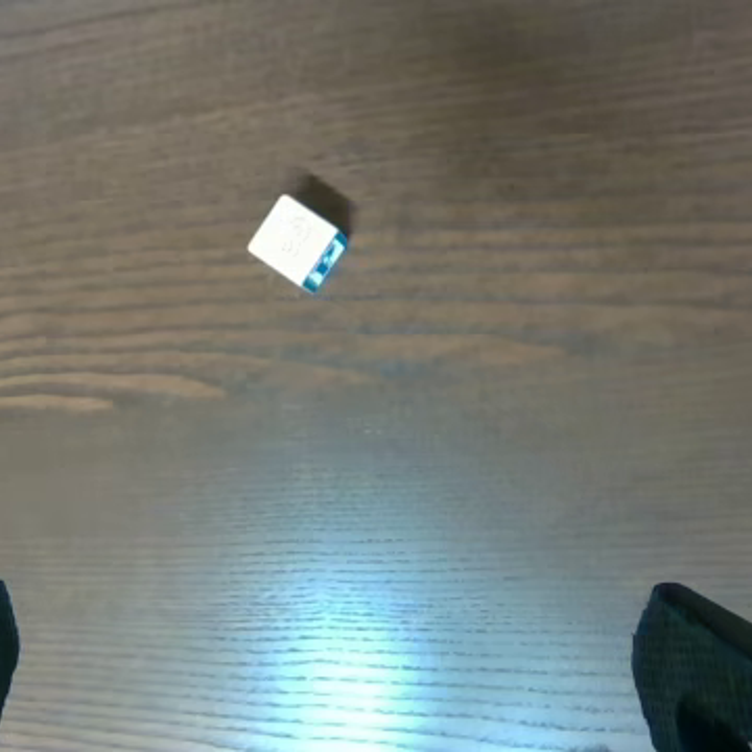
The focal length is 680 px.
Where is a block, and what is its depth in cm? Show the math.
Pixel: (297, 243)
Endpoints: (279, 273), (317, 215)
Apparent size = √((317 - 279)² + (273 - 215)²) = 69 px
Actual size ≈ 3.0 cm
Distance from the camera = focal length × actual size / apparent size = 680 × 3.0 / 69 = 29.6 cm
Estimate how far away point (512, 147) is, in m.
0.307
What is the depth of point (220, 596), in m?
0.337
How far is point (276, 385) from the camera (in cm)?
33.0
